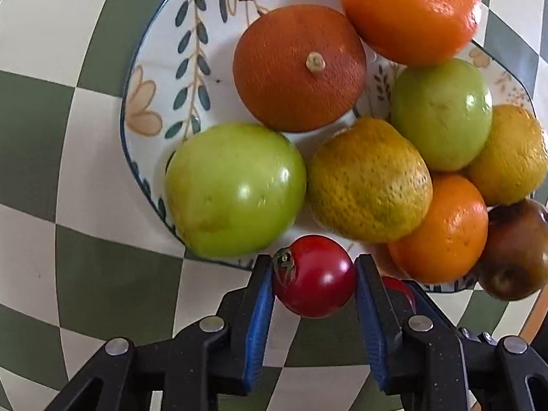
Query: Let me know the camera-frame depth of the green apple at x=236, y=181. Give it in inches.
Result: around 4.3 in
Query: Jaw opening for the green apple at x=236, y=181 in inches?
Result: around 2.2 in
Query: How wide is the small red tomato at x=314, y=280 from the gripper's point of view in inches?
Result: around 1.3 in
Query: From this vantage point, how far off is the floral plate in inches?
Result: around 5.3 in
